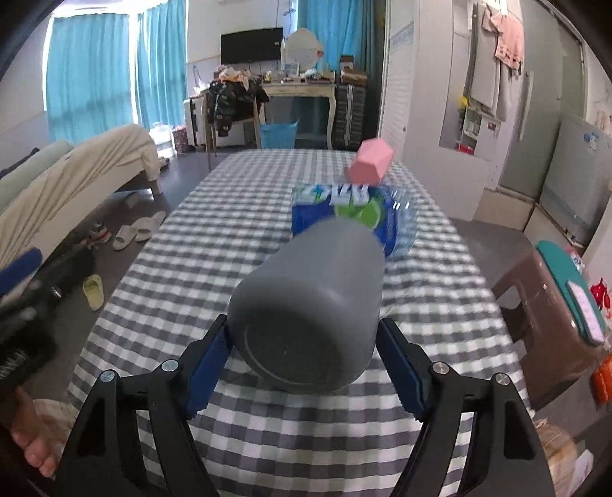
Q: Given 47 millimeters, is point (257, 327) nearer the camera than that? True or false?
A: False.
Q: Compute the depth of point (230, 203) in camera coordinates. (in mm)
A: 308 millimeters.
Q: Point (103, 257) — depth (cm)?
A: 93.4 centimeters.
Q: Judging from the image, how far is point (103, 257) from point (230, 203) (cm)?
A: 118.0 centimeters.
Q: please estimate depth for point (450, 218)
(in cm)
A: 128.9 centimeters.
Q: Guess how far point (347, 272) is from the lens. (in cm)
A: 9.6 centimeters.
